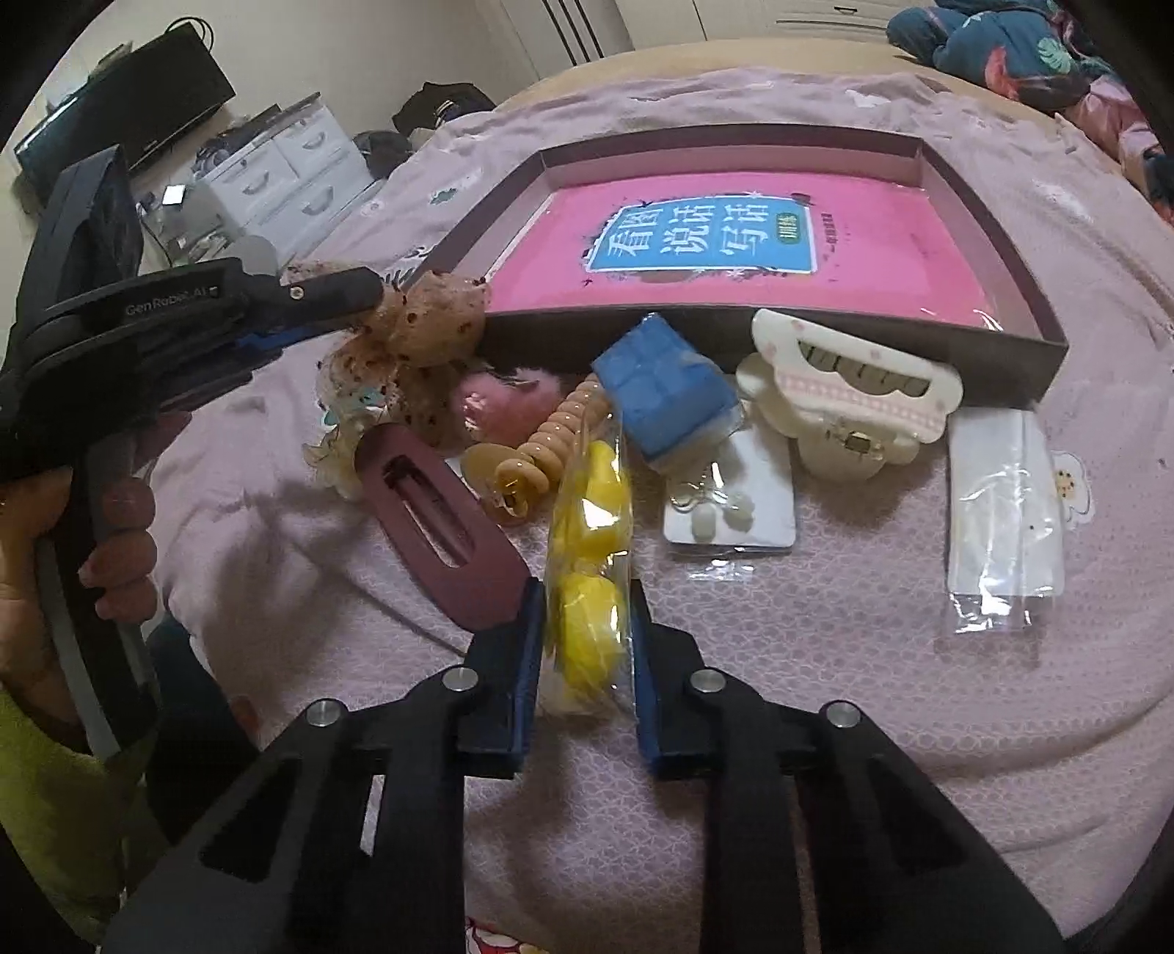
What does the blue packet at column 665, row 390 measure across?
Probably around 3.0 cm.
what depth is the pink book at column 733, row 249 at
It's roughly 20.2 cm from the lens.
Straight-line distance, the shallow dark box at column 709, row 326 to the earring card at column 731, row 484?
5.3 cm or so.
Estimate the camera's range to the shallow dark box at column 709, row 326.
Maybe 13.9 cm.
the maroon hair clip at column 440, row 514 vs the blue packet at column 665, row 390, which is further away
My answer is the maroon hair clip.
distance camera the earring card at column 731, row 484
The depth is 13.2 cm.
